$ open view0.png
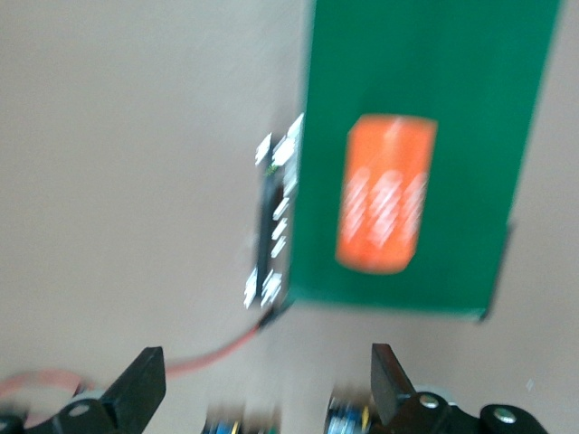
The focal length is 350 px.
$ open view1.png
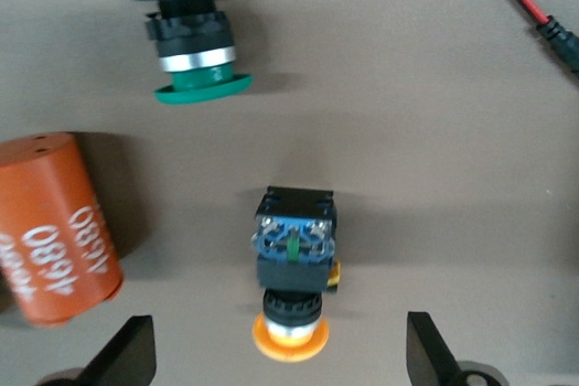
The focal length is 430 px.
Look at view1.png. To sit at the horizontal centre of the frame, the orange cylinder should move right.
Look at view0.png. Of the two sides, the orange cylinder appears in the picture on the right.
